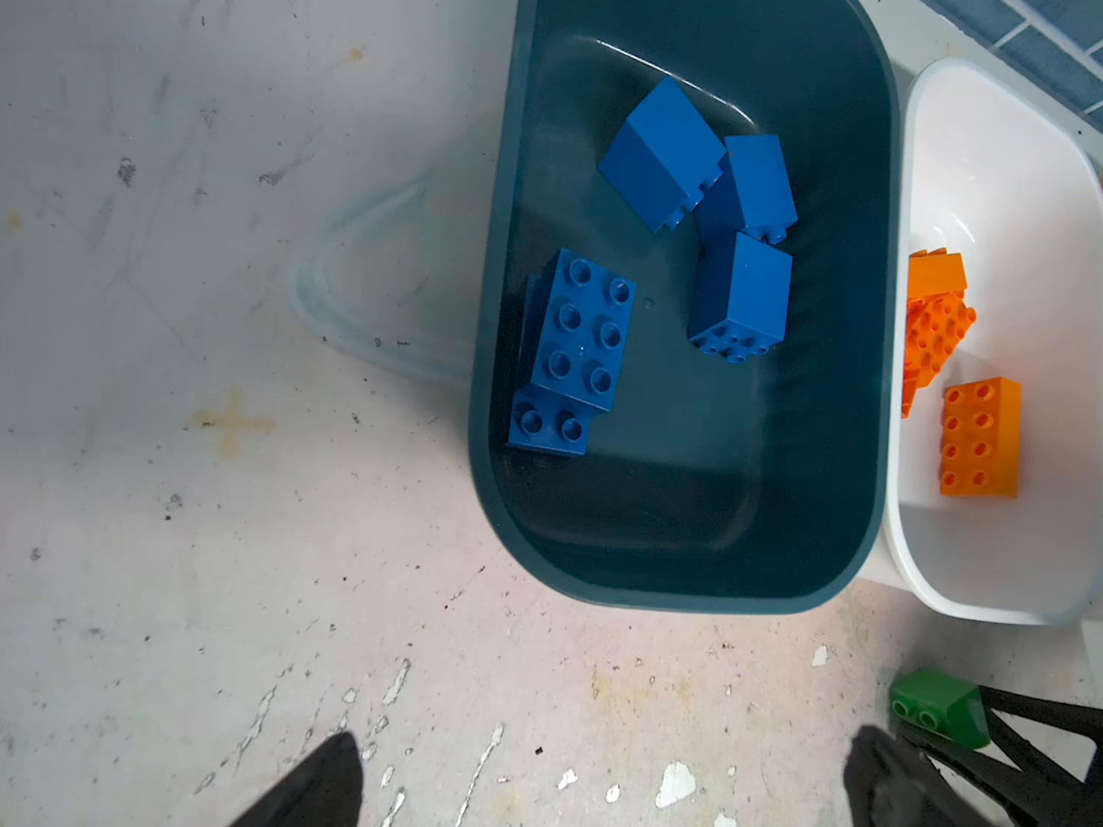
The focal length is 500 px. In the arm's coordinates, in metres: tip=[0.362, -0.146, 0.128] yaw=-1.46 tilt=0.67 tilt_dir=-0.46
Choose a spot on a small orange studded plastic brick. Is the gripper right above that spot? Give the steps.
Small orange studded plastic brick: pixel (982, 406)
Spot straight below the gripper: (480, 620)
Error right in the image ≈ 0.282 m
Error up in the image ≈ 0.096 m
Image right, in the arm's axes = (cos(yaw), sin(yaw)) = (cos(-1.46), sin(-1.46)) = (0.111, -0.994)
Image up, in the arm's axes = (-sin(yaw), cos(yaw)) = (0.994, 0.111)
Move = error right * image right + error up * image up = 0.282 * (0.111, -0.994) + 0.096 * (0.994, 0.111) = (0.127, -0.270) m
New position = tip + move = (0.362, -0.146) + (0.127, -0.270) = (0.489, -0.416) m
Distance to move = sqrt(0.127^2 + (-0.270)^2) = 0.298 m
Lined up (within 0.02 m)? 0.298 >= 0.02, so no
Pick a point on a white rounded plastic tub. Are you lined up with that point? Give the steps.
White rounded plastic tub: pixel (1002, 196)
Spot straight below the gripper: (480, 620)
Error right in the image ≈ 0.292 m
Error up in the image ≈ 0.213 m
Image right, in the arm's axes = (cos(yaw), sin(yaw)) = (cos(-1.46), sin(-1.46)) = (0.111, -0.994)
Image up, in the arm's axes = (-sin(yaw), cos(yaw)) = (0.994, 0.111)
Move = error right * image right + error up * image up = 0.292 * (0.111, -0.994) + 0.213 * (0.994, 0.111) = (0.244, -0.267) m
New position = tip + move = (0.362, -0.146) + (0.244, -0.267) = (0.606, -0.413) m
Distance to move = sqrt(0.244^2 + (-0.267)^2) = 0.362 m
Lined up (within 0.02 m)? 0.362 >= 0.02, so no
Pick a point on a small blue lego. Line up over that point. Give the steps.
Small blue lego: pixel (667, 151)
Spot straight below the gripper: (480, 620)
Error right in the image ≈ 0.066 m
Error up in the image ≈ 0.181 m
Image right, in the arm's axes = (cos(yaw), sin(yaw)) = (cos(-1.46), sin(-1.46)) = (0.111, -0.994)
Image up, in the arm's axes = (-sin(yaw), cos(yaw)) = (0.994, 0.111)
Move = error right * image right + error up * image up = 0.066 * (0.111, -0.994) + 0.181 * (0.994, 0.111) = (0.187, -0.046) m
New position = tip + move = (0.362, -0.146) + (0.187, -0.046) = (0.549, -0.192) m
Distance to move = sqrt(0.187^2 + (-0.046)^2) = 0.193 m
Already lined up (within 0.02 m)? 0.193 >= 0.02, so no
